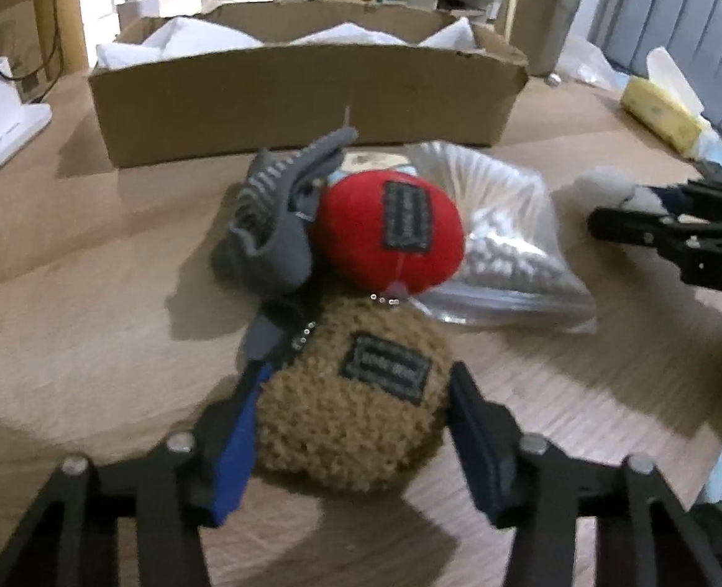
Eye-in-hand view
Measured from the camera, the surface at (283, 211) is 10.4 centimeters away.
Depth-wise, of the surface at (169, 30) and the surface at (64, 476), the nearer is the surface at (64, 476).
In this photo, of the surface at (237, 301) and the surface at (121, 380), the one closer to the camera is the surface at (121, 380).
The camera depth at the surface at (416, 428) is 10.1 centimeters.
From the surface at (64, 476) to the surface at (121, 380) it is 6.8 centimeters.
Seen from the camera, the surface at (502, 569) lies at a depth of 9.7 centimeters.
